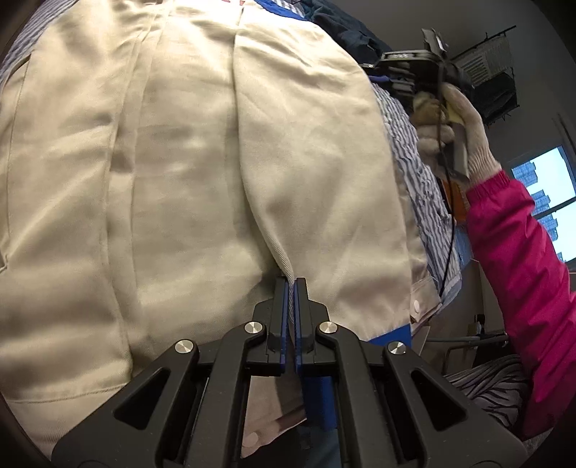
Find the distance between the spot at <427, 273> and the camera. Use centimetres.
23.1
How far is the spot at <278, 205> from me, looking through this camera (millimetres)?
131
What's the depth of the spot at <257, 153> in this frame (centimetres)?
13.4
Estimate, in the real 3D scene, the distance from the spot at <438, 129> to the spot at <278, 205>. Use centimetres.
20.7
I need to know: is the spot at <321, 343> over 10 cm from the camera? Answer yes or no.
No.
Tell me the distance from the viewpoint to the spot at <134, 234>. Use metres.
0.090
